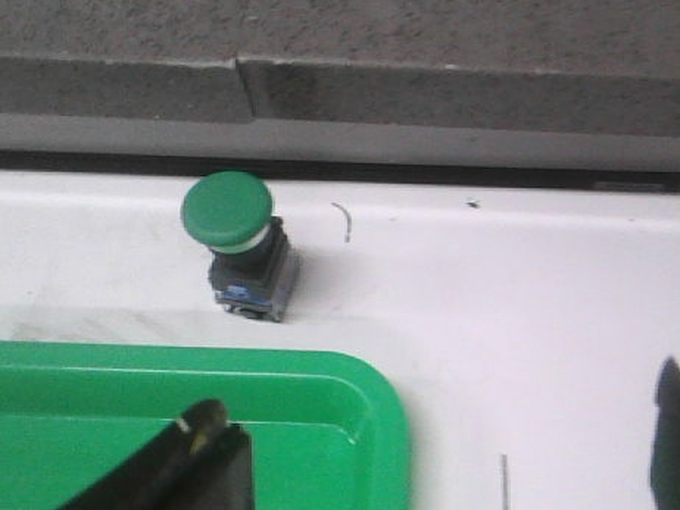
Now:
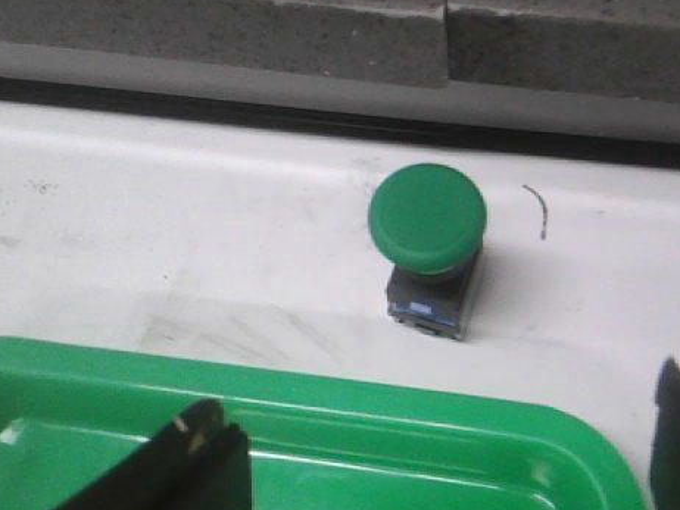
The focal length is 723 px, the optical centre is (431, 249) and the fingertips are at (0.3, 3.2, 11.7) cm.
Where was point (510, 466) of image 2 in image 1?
[309, 404]
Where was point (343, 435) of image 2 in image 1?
[176, 392]
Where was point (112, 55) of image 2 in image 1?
out of view
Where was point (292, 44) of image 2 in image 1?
[124, 95]
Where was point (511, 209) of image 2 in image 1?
[321, 221]
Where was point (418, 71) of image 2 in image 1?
[226, 110]
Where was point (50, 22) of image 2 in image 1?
out of view
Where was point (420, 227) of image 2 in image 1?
[220, 214]
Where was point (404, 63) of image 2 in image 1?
[214, 105]
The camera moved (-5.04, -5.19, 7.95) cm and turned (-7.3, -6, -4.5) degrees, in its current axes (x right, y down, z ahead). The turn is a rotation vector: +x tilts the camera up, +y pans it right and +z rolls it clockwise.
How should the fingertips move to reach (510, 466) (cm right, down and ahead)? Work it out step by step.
Match in image 1: (309, 404)
Lens distortion: small
Corrected for the turn = (309, 404) rotated by (7.3, 6, 4.5) degrees = (379, 302)
Parallax in y = 302 - 466 = -164 px
Pixels from centre = 302 - 249 = 53 px
Depth = (focal length · move down - pixels from centre · move ahead) / parallax = (723 · (-5.19) - 53 · 7.95) / (-164) = (-3752.37 - 421.35) / (-164) = -4173.72 / (-164) = 25.4 cm
Right of the camera = (x - centre x) · depth / focal length = (510 - 431) · 25.4 / 723 = 2.8 cm
Down from the camera = (y - centre y) · depth / focal length = (466 - 249) · 25.4 / 723 = 7.6 cm
From the fingertips = (right, down, depth) - fingertips = (2.8, 7.6, 25.4) - (0.3, 3.2, 11.7) = (2.5, 4.4, 13.7) cm
Between the fingers? no
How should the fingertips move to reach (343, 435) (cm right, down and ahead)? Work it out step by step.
Match in image 1: (176, 392)
Lens distortion: small
Corrected for the turn = (176, 392) rotated by (7.3, 6, 4.5) degrees = (255, 279)
Parallax in y = 279 - 435 = -156 px
Pixels from centre = 279 - 249 = 30 px
Depth = (focal length · move down - pixels from centre · move ahead) / parallax = (723 · (-5.19) - 30 · 7.95) / (-156) = (-3752.37 - 238.5) / (-156) = -3990.87 / (-156) = 25.6 cm
Right of the camera = (x - centre x) · depth / focal length = (343 - 431) · 25.6 / 723 = -3.1 cm
Down from the camera = (y - centre y) · depth / focal length = (435 - 249) · 25.6 / 723 = 6.6 cm
From the fingertips = (right, down, depth) - fingertips = (-3.1, 6.6, 25.6) - (0.3, 3.2, 11.7) = (-3.4, 3.4, 13.9) cm
Between the fingers? no
